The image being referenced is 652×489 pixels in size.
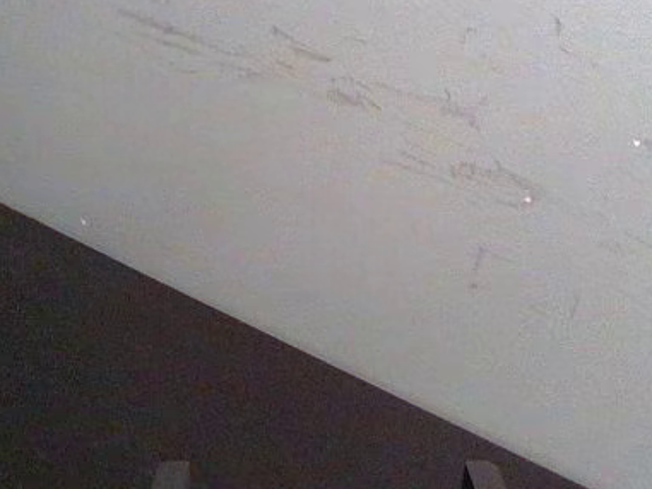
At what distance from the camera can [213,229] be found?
445 millimetres

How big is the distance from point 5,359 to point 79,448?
0.223ft

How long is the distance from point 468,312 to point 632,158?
0.127m

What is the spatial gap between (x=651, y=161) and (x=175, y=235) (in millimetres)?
291

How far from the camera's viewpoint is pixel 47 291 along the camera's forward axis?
397 mm

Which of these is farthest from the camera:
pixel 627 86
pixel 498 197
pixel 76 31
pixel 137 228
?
pixel 137 228

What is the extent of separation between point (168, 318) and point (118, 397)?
8.3cm

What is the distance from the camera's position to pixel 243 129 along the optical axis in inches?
16.50

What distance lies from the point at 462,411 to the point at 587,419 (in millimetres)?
76

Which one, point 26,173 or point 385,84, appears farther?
point 26,173

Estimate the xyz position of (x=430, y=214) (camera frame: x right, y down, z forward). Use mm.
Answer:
(62, -18, 408)

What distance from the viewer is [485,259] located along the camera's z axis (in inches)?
16.09

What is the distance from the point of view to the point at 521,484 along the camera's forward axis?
1.321 feet

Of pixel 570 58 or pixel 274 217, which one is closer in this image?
pixel 570 58

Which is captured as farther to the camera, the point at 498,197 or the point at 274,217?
the point at 274,217

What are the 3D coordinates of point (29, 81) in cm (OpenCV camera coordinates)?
(-19.8, -10.9, 44.4)

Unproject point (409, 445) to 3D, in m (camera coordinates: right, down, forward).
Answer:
(0.049, 0.119, 0.397)

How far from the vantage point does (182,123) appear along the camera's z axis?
16.83 inches

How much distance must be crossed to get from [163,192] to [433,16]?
7.96 inches

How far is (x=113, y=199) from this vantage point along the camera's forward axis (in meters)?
0.456

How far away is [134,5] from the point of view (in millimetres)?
412

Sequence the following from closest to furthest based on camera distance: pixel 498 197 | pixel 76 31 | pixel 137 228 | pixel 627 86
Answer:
pixel 627 86 < pixel 498 197 < pixel 76 31 < pixel 137 228

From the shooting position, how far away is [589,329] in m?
0.407
